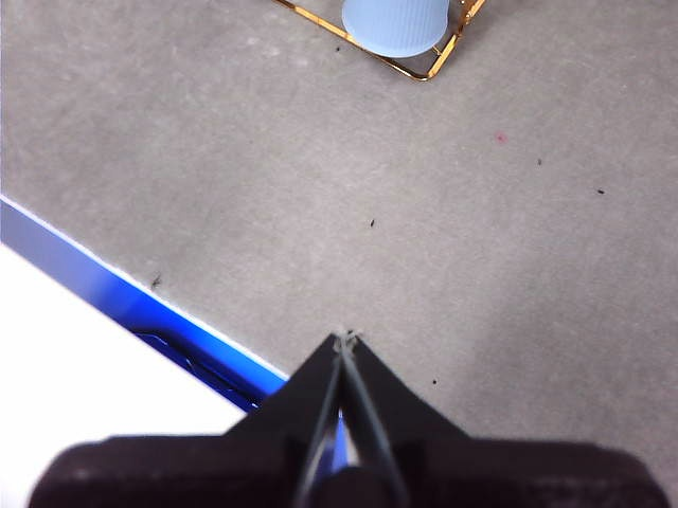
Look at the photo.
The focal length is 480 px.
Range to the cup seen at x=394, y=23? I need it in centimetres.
33.9 centimetres
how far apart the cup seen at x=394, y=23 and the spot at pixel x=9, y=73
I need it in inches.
12.2 inches
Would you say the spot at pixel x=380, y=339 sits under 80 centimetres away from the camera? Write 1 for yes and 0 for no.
1
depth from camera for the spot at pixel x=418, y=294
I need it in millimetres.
348 millimetres
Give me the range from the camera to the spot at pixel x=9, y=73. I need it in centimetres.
38.5 centimetres
